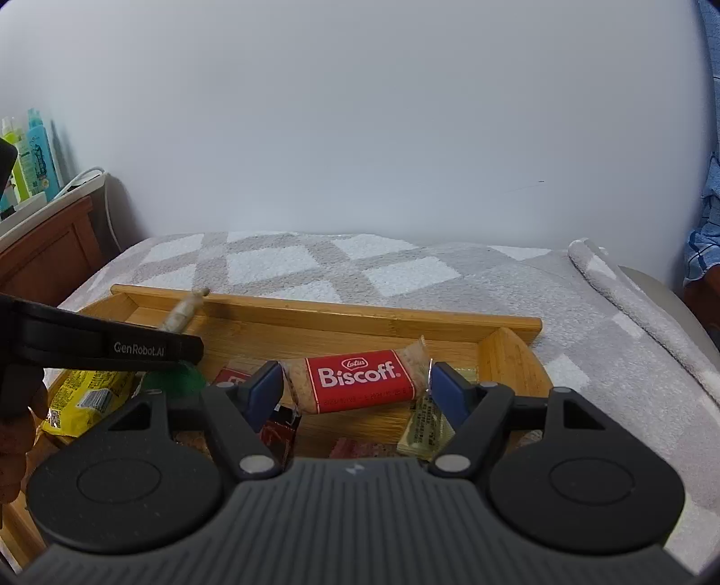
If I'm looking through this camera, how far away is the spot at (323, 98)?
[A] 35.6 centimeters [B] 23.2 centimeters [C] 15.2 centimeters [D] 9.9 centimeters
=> [A] 35.6 centimeters
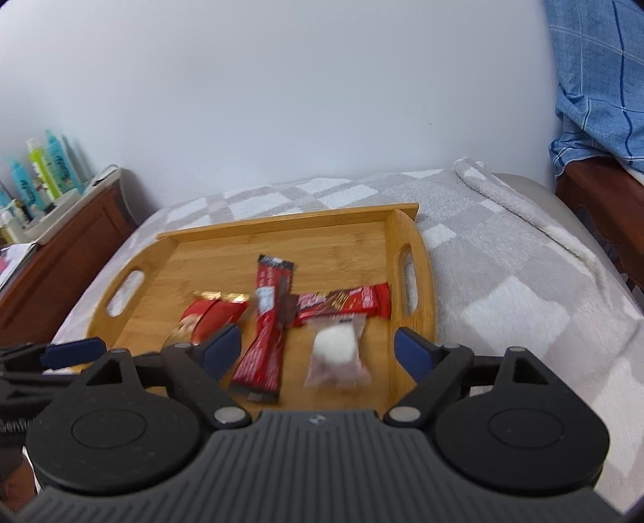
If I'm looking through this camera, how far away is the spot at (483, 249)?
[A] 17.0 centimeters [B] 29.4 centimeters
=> [B] 29.4 centimeters
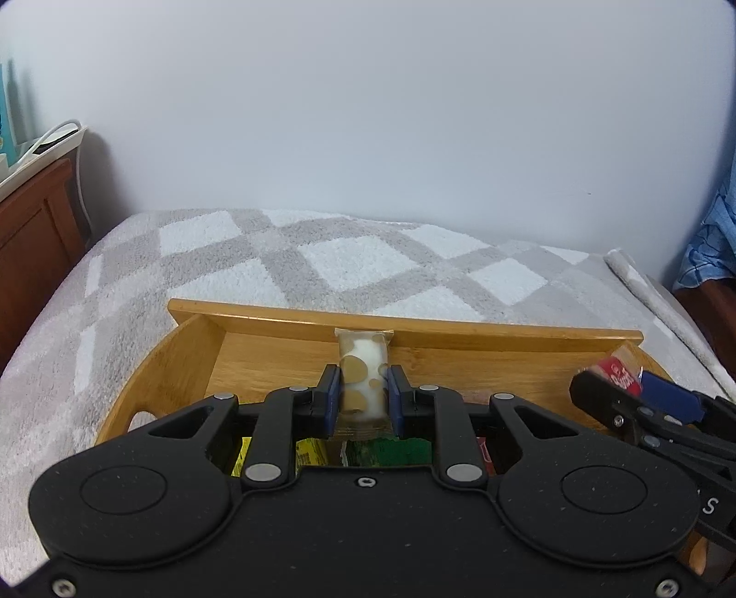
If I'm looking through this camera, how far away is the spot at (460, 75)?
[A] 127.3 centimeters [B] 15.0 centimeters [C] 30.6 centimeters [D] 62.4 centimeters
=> [C] 30.6 centimeters
